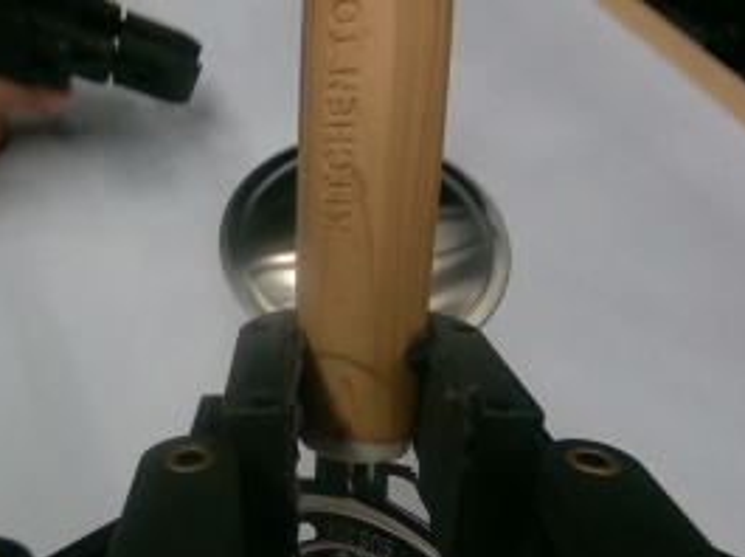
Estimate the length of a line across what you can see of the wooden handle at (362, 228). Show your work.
Real size ~ 2.2 cm
Edges: (296, 227), (433, 231)
Size in the image = sqrt((433 - 296)**2 + (231 - 227)**2) = 137 px
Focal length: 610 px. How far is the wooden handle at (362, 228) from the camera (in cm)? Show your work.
Distance from the camera = focal length * real size / size in the image = 610 * 2.2 / 137 = 9.8 cm
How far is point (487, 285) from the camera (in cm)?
30.0
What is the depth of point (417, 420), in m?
0.102
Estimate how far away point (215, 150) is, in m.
0.349
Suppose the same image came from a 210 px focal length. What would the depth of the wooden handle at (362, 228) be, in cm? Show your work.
Distance from the camera = focal length * real size / size in the image = 210 * 2.2 / 137 = 3.4 cm
